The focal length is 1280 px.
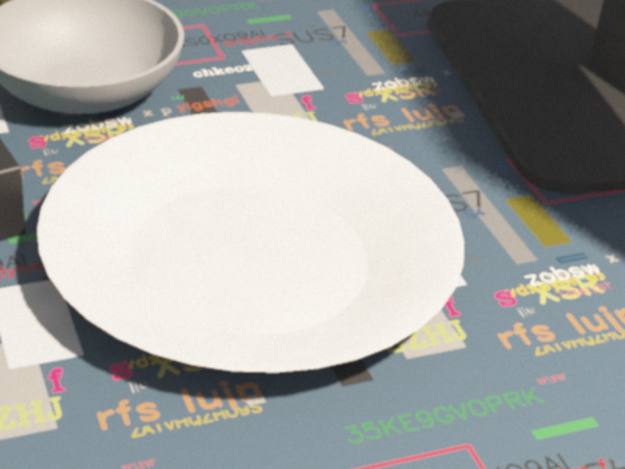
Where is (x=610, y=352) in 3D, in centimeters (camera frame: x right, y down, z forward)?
(14.1, 5.6, 62.3)

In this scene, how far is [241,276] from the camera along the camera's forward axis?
638 mm

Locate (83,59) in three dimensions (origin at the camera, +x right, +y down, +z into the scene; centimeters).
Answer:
(-14.4, -11.1, 79.8)

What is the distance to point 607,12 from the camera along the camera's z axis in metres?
0.81

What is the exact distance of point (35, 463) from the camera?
0.54 meters

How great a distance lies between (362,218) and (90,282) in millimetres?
155

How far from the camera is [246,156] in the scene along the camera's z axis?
711 mm

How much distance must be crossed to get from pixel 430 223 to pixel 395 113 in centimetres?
13.7

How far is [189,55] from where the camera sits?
32.26 inches

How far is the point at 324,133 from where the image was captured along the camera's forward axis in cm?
71.7

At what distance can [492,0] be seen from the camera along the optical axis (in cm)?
88.9

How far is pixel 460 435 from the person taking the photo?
1.870 ft

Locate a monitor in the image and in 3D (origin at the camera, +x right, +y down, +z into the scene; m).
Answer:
[620, 71], at (0.189, -0.101, 0.803)

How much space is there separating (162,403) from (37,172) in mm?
193
